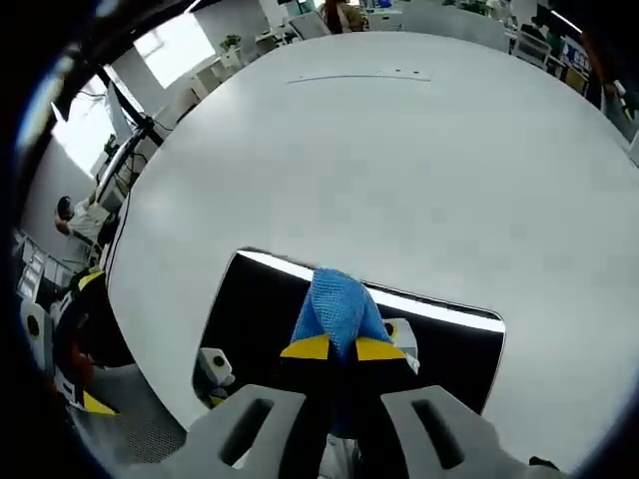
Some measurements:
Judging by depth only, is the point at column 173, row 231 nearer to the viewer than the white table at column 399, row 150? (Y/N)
N
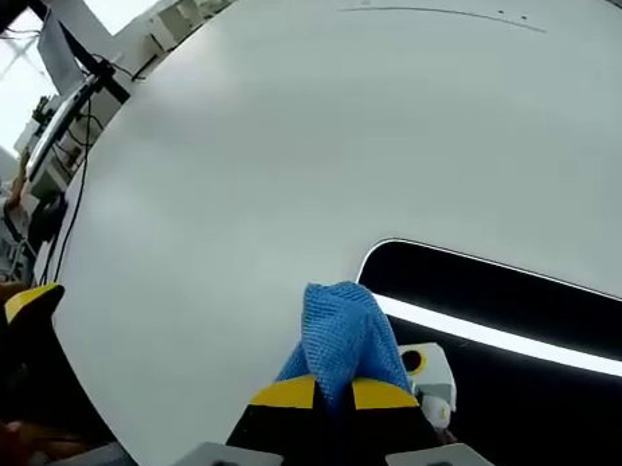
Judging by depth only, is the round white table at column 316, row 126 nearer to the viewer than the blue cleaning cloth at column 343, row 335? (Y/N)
N
